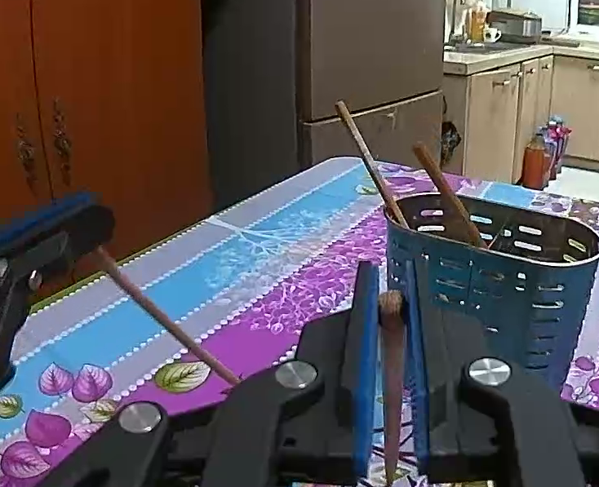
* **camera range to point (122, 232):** 104.3cm
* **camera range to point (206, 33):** 116.9cm
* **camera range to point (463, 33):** 267.5cm
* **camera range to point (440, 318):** 9.5cm
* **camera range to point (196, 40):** 103.3cm
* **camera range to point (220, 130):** 123.9cm
